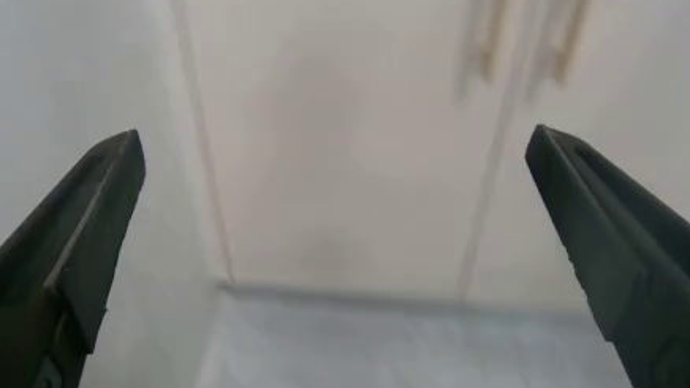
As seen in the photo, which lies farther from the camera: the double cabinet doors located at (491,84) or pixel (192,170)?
Pixel (192,170)
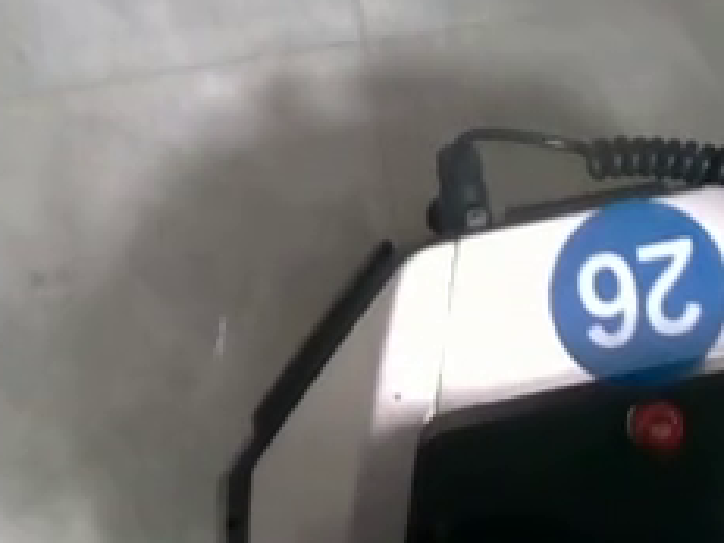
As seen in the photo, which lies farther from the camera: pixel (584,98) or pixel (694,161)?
Pixel (584,98)
